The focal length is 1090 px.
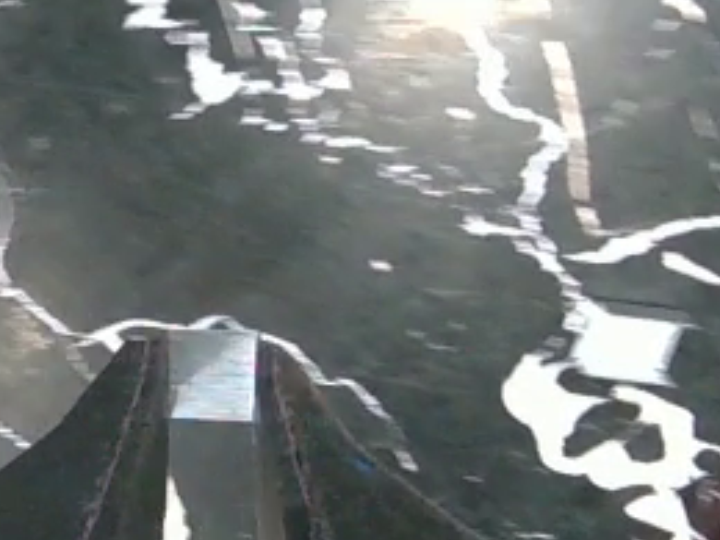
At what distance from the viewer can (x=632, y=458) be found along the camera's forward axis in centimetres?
21.7

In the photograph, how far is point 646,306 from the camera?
201mm

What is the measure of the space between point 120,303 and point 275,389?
0.074 m

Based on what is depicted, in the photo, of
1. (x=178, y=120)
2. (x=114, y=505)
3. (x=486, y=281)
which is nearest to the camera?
(x=114, y=505)

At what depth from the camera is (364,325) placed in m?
0.196

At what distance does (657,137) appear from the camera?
18.5 cm

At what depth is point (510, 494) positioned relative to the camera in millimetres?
218

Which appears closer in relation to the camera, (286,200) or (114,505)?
(114,505)

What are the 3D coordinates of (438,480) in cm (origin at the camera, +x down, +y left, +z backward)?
(4.1, -1.5, -21.4)

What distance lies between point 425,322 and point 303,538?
0.115 m

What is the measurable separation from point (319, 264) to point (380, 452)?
0.141ft

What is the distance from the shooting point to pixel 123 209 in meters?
0.179

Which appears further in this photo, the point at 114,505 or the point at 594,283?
the point at 594,283

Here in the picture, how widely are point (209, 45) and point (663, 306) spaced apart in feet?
0.306

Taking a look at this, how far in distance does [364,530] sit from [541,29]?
110mm

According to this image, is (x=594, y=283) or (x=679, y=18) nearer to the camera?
(x=679, y=18)

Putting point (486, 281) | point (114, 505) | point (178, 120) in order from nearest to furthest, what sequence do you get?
point (114, 505), point (178, 120), point (486, 281)

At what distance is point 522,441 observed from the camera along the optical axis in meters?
0.212

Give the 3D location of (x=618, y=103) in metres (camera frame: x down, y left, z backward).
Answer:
(-0.027, -0.041, -0.181)

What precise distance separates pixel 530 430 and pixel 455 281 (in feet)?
0.120

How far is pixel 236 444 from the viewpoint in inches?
8.05

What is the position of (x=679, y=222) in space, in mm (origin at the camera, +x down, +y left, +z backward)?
(-8, -54, -193)

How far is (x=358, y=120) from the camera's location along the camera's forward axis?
0.177 meters
